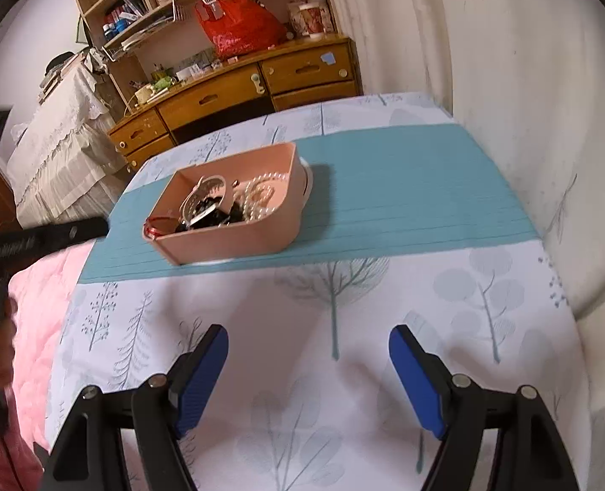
What's the distance to the point at column 312, row 331 from the camera position?
18.7 cm.
Looking at this photo, what's the depth of the point at column 151, row 73?
110.5 cm.
Let me know the depth of the point at column 399, row 429.
12.6 cm.
distance the point at column 212, row 460 and the point at column 399, row 429
14.0 cm.
